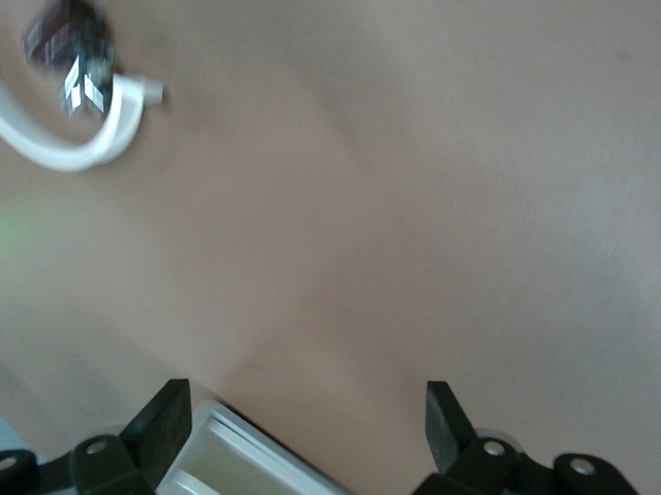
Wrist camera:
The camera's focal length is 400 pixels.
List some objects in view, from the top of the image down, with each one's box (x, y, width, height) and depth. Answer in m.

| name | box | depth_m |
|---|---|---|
| white curved hook | [0, 74, 163, 98] | 0.299 |
| white plastic tray | [157, 402, 193, 93] | 0.447 |

